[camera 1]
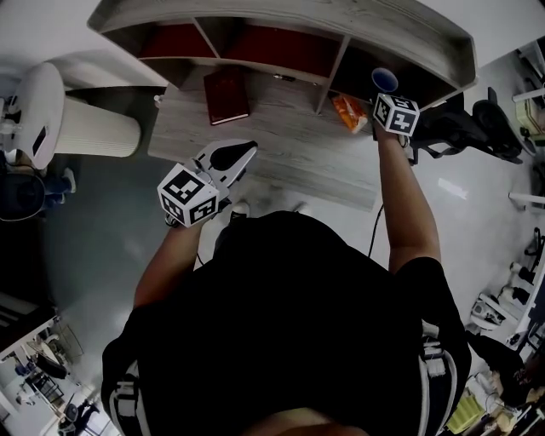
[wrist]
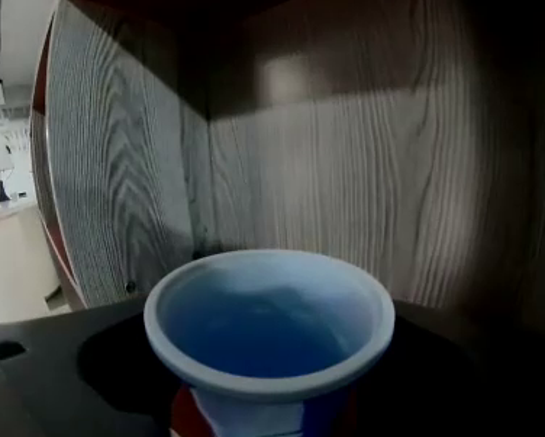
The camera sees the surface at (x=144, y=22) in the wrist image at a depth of 119 millimetres.
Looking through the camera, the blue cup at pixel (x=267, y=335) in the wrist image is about 111 millimetres away.
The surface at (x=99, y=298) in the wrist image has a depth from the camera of 128 millimetres.
